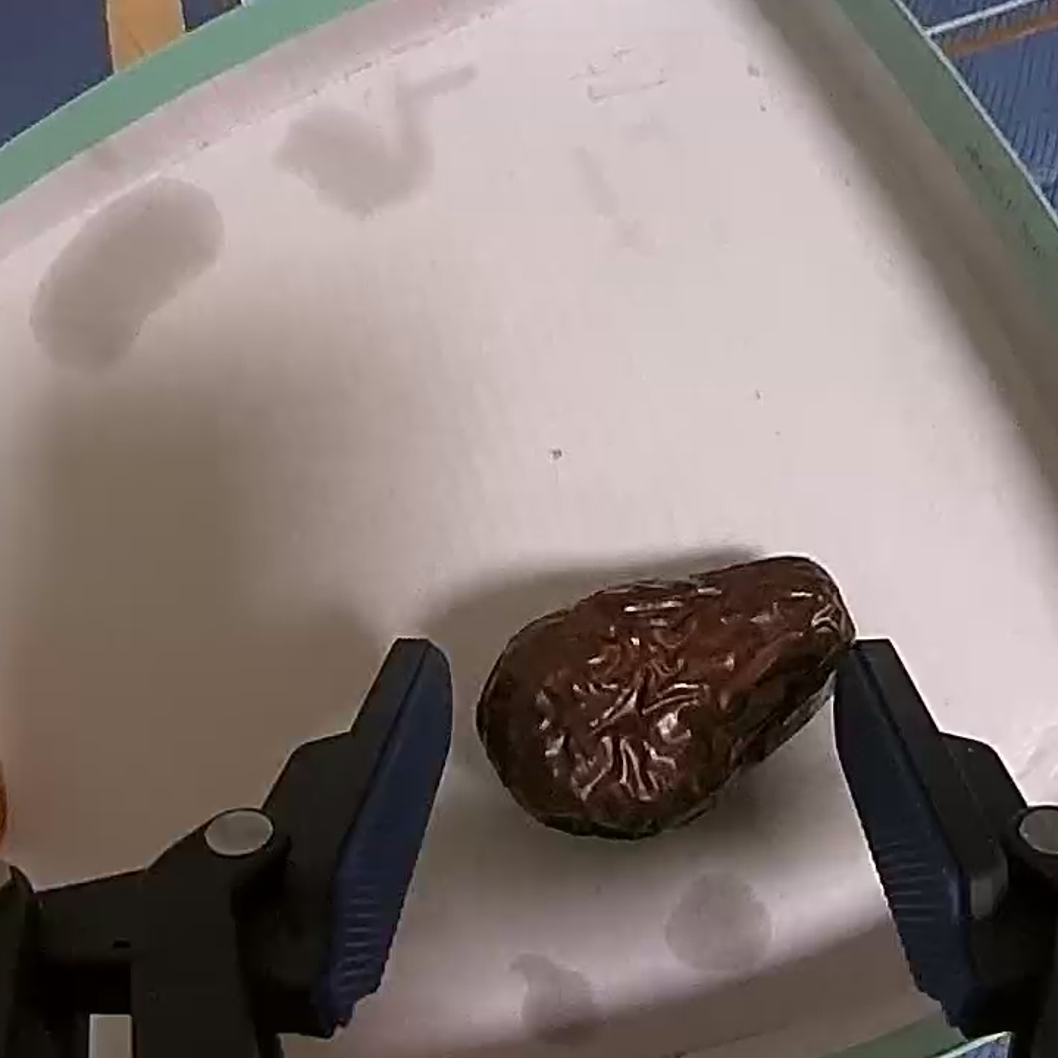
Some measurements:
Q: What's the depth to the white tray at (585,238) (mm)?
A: 174 millimetres
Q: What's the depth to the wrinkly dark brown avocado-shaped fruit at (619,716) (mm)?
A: 113 millimetres
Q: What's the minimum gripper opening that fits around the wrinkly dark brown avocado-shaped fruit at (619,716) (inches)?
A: 1.3 inches
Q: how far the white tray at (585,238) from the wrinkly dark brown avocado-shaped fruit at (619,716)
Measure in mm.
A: 97 millimetres
